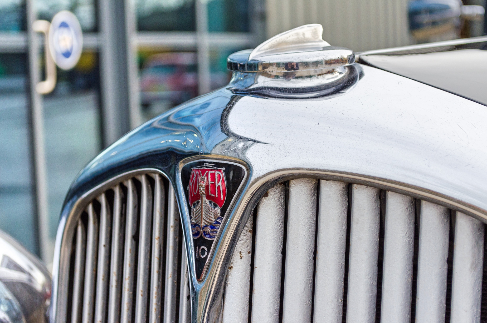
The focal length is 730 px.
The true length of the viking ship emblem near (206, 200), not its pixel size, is 5 centimetres.
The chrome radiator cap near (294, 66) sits 49 centimetres from the camera.
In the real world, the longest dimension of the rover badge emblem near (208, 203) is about 8 centimetres.
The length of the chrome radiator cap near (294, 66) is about 9 centimetres.
